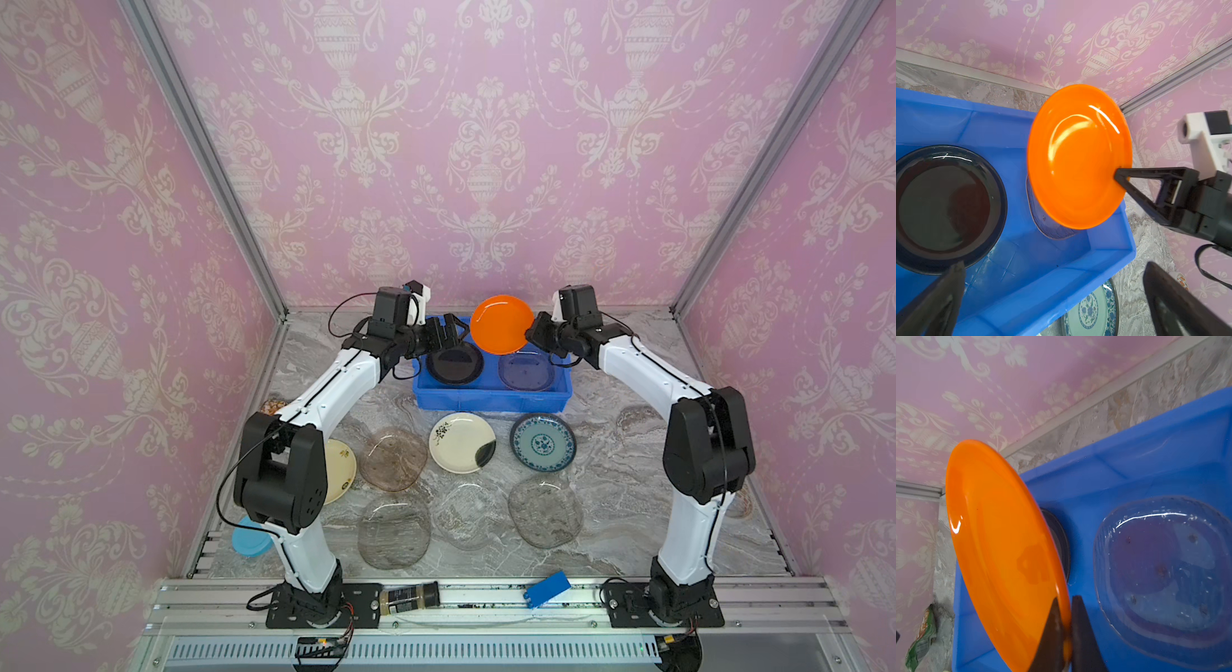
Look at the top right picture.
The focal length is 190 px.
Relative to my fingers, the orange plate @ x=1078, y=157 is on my right.
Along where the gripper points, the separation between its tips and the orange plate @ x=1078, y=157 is 0.14 meters.
